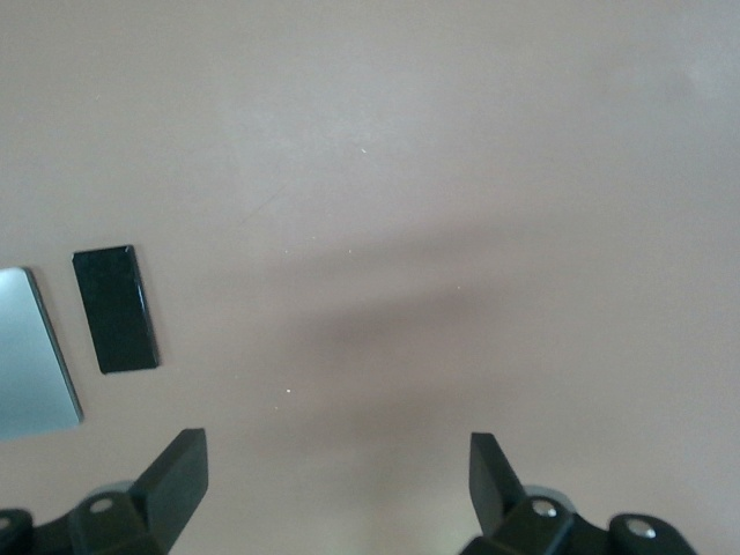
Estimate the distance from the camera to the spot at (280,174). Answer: 0.526 meters.
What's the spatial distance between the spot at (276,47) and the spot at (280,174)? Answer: 0.139 meters.
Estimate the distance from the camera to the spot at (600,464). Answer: 0.612 meters.
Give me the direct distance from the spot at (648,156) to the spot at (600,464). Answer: 0.411 meters.
